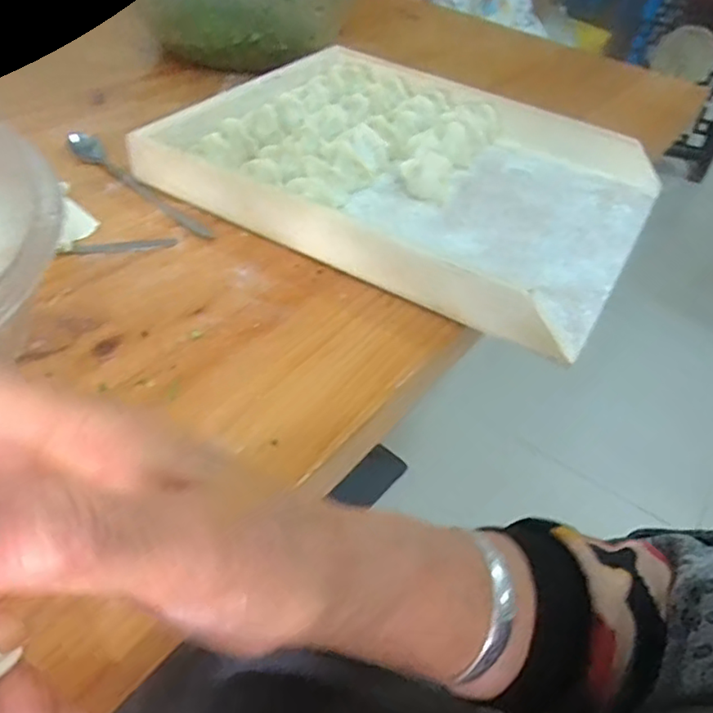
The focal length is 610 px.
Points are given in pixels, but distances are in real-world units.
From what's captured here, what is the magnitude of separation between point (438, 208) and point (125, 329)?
26.5cm

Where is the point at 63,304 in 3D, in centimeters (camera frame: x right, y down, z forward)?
(-18.3, -3.2, 38.3)

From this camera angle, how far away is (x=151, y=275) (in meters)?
0.41

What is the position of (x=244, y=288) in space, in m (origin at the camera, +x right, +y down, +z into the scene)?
(-0.075, -0.046, 0.411)

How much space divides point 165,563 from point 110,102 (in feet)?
1.90

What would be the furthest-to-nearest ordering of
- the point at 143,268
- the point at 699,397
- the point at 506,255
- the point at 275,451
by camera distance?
the point at 699,397
the point at 506,255
the point at 143,268
the point at 275,451

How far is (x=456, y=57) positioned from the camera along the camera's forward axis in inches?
36.91

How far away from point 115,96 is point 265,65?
154 millimetres

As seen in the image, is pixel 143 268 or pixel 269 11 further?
pixel 269 11

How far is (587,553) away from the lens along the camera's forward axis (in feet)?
0.91

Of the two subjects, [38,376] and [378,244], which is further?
[378,244]

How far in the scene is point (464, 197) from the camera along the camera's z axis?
51.7 cm

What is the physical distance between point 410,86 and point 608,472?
4.718ft

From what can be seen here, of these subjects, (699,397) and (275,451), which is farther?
(699,397)

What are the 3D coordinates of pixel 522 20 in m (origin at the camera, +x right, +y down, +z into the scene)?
(0.416, -0.845, 1.542)

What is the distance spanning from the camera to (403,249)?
1.296ft

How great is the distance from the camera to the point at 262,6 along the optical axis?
589 millimetres

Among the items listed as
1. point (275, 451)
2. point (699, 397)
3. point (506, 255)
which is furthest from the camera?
point (699, 397)

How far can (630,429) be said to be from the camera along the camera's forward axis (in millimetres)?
1663

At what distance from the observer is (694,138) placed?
6.846 ft

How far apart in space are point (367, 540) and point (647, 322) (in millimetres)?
1473

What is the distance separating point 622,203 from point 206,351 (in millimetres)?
389

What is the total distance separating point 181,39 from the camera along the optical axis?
619mm
